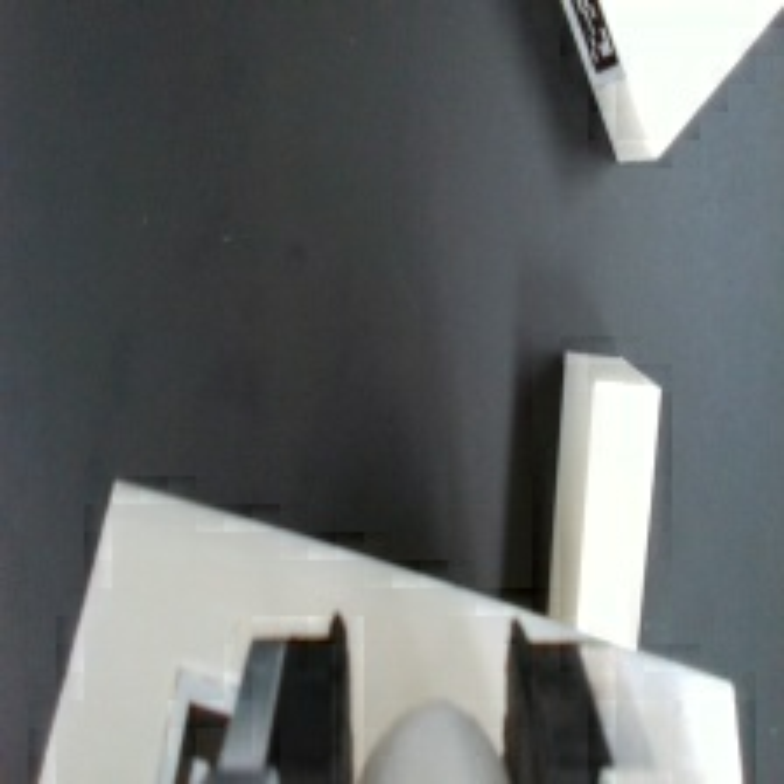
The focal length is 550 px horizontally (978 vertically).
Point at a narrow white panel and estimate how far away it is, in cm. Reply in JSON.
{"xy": [614, 491], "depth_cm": 17.4}
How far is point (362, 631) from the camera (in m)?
0.14
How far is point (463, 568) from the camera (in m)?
0.21
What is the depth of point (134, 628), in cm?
14.5
